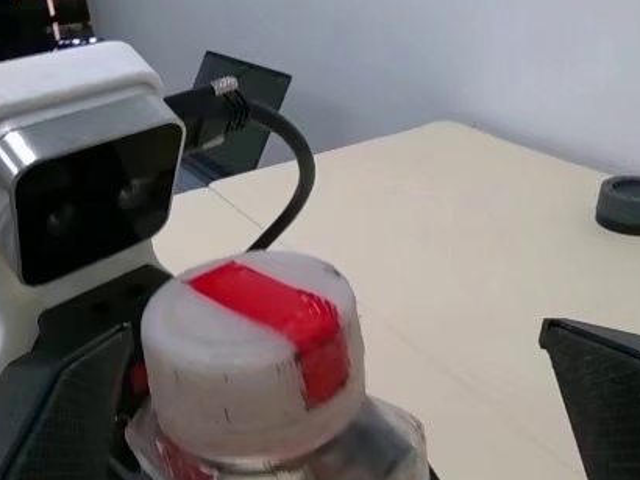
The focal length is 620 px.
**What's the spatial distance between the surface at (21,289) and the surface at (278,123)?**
8 cm

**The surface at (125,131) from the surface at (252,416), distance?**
6 cm

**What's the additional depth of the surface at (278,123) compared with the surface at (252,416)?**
8 cm

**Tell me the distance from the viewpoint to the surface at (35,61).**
13 cm

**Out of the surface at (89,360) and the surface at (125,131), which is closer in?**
the surface at (89,360)

